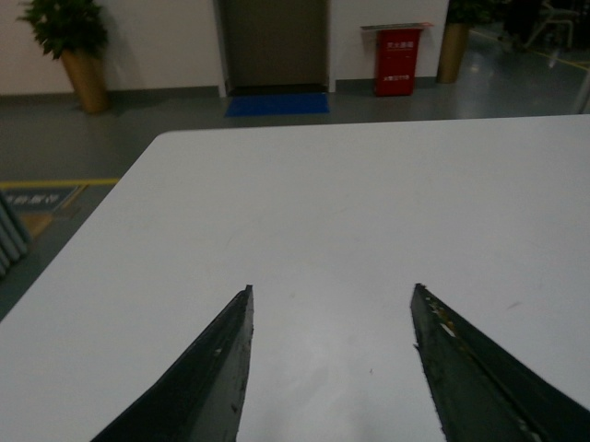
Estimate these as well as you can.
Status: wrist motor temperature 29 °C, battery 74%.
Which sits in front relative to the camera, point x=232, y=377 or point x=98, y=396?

point x=232, y=377

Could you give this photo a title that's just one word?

Emptiness

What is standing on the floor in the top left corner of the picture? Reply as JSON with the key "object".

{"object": "potted plant"}

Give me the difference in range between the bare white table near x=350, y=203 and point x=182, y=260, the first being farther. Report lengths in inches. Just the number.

3

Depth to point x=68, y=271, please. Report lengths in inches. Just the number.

15

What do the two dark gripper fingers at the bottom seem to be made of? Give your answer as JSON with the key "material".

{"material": "plastic or rubber"}

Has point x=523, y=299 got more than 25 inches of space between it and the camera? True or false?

false

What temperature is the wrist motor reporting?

It reports 29 °C.

